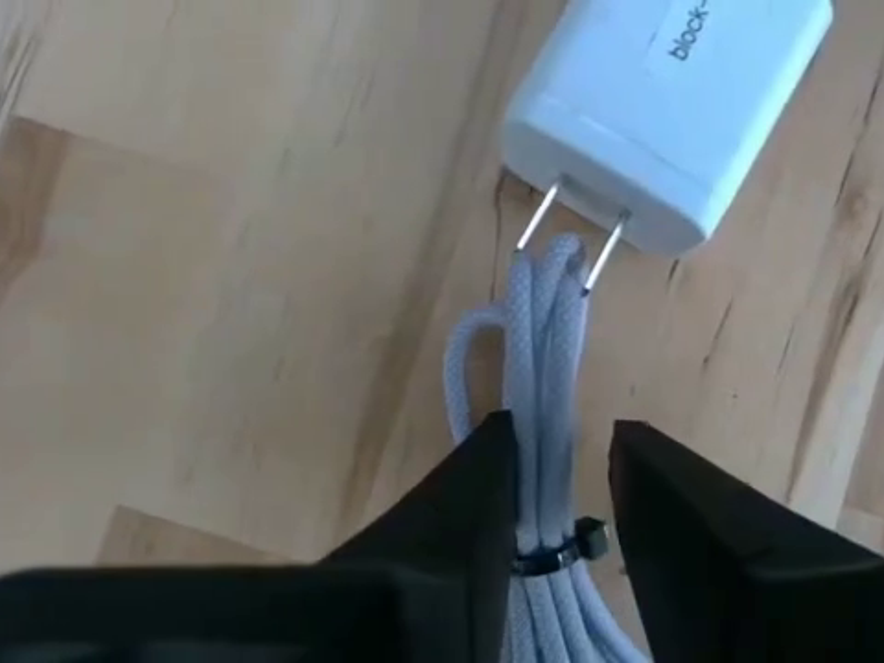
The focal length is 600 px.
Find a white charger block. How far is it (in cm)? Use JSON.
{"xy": [667, 111], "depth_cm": 9.1}
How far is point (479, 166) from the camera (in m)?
0.116
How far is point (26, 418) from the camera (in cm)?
11.0
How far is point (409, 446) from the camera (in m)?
0.113
